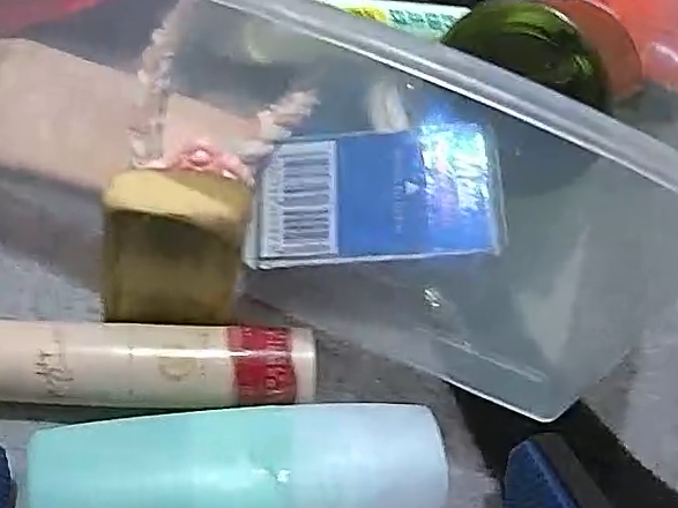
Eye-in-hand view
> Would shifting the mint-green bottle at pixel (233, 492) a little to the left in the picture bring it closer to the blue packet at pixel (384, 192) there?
No
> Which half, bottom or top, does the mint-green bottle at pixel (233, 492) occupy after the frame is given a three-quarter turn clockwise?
Bottom
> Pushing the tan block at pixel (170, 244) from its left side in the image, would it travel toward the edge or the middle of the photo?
The middle
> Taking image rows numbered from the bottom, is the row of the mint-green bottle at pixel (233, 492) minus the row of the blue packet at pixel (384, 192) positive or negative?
Negative
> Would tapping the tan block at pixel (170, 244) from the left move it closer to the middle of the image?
Yes
